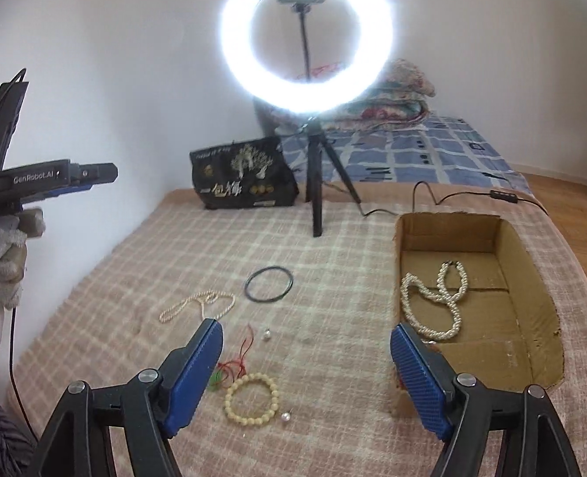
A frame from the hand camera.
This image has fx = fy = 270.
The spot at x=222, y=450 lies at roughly 0.193 metres from the camera.
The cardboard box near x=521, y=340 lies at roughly 0.203 metres from the camera.
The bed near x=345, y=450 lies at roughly 0.179 metres from the camera.
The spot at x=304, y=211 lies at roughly 0.540 metres from the camera.
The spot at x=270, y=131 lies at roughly 1.309 metres from the camera.
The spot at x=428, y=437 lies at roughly 0.168 metres from the camera.
